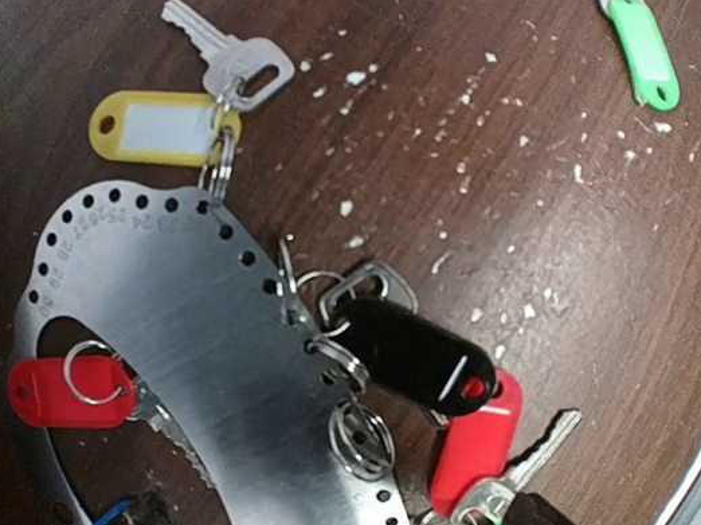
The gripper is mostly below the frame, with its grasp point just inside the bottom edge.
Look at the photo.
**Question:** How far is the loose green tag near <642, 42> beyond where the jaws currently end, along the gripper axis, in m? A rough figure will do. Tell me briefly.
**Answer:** The loose green tag near <642, 42> is 0.09 metres ahead.

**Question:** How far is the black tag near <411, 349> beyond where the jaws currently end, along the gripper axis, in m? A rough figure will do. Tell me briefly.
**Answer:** The black tag near <411, 349> is 0.04 metres ahead.

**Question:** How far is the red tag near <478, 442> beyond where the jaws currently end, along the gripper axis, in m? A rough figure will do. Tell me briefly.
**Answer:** The red tag near <478, 442> is 0.03 metres ahead.

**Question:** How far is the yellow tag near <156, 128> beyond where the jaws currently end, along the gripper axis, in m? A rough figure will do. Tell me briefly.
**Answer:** The yellow tag near <156, 128> is 0.07 metres ahead.

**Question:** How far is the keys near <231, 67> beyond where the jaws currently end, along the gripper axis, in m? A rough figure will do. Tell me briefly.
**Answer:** The keys near <231, 67> are 0.07 metres ahead.

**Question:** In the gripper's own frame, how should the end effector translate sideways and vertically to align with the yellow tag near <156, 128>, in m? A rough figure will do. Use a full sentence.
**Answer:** It's 0.06 metres left and 0.08 metres up in the gripper's frame.

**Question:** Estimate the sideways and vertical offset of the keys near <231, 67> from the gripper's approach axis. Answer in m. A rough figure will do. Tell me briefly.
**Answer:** It's 0.03 metres left and 0.10 metres up.

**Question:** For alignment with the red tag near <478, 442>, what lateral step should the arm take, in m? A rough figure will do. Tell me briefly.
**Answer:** 0.04 metres right, more or less.

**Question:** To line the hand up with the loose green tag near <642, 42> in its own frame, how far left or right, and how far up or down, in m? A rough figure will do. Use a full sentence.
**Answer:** It's 0.11 metres right and 0.12 metres up in the gripper's frame.

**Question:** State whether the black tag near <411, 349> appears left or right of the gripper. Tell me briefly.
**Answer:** Pretty sure it's right.

